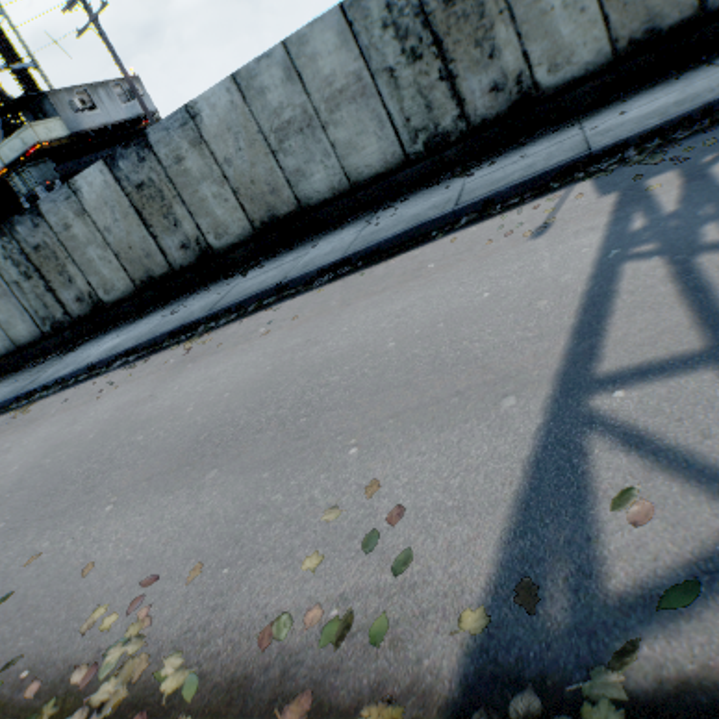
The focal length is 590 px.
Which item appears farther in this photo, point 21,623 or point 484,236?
point 484,236

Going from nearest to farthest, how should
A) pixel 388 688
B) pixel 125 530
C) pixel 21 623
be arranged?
pixel 388 688 → pixel 21 623 → pixel 125 530

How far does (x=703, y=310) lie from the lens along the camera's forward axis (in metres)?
3.84

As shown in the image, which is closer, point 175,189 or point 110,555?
point 110,555

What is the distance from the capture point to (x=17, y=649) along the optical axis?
3.97 m

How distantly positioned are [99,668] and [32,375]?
42.4ft

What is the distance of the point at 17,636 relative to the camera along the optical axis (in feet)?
13.5

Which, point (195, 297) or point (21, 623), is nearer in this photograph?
point (21, 623)

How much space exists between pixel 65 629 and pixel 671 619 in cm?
370

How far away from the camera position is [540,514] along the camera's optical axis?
2924mm

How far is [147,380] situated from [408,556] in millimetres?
7042

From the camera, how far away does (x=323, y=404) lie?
17.2ft

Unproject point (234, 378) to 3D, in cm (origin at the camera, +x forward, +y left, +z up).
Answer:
(710, 153, -24)

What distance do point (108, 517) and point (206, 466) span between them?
102 cm

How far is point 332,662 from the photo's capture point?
268cm

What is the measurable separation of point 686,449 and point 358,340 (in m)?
3.79

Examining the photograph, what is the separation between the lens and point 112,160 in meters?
12.8

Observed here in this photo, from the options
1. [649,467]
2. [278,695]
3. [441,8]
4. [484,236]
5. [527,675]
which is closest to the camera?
[527,675]

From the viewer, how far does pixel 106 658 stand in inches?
135

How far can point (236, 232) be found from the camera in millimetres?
12914

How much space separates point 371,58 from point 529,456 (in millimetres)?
9382

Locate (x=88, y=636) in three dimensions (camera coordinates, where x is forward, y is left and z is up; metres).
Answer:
(3.73, 1.77, -1.80)

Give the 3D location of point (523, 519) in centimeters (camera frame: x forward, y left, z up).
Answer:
(294, -80, -79)
